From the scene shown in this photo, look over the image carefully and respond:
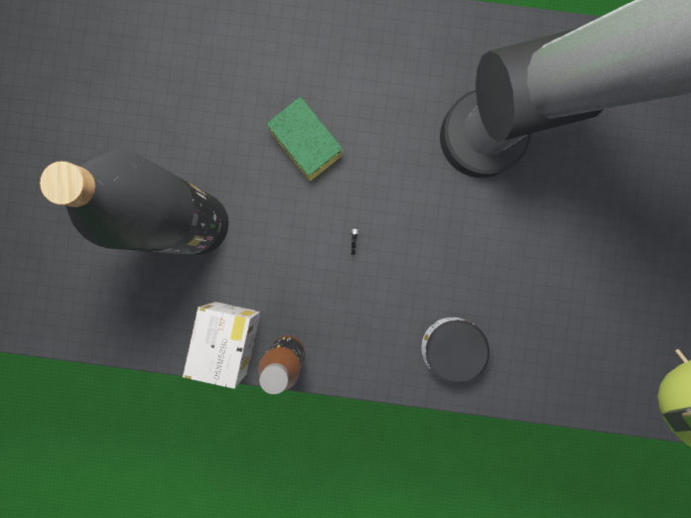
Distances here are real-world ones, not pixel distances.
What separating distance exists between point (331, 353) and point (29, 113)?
1.777 feet

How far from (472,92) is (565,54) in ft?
0.840

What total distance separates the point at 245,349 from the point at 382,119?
0.364 m

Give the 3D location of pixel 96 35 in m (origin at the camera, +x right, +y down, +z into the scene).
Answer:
(-0.350, -0.315, 0.618)

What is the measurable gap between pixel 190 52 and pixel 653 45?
56.0 cm

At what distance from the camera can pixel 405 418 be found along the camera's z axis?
4.847 feet

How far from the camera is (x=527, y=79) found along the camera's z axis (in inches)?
15.97

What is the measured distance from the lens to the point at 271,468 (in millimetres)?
1464

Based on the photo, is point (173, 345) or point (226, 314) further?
point (173, 345)

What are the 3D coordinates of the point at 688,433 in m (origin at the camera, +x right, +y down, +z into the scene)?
(0.238, 0.121, 0.317)

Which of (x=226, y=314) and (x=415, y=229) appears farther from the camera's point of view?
(x=415, y=229)

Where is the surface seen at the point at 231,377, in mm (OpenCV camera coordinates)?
(-138, 144, 536)

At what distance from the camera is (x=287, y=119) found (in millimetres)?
584

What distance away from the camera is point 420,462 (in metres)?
1.477

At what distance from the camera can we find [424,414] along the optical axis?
1.479m

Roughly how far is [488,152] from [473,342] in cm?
24.9

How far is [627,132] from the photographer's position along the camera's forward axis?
0.636 m

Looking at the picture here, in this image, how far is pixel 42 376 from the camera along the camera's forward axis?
144.7 centimetres

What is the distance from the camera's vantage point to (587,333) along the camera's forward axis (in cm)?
63.0

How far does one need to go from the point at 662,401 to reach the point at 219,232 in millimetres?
489

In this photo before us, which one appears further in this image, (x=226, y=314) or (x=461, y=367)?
(x=461, y=367)
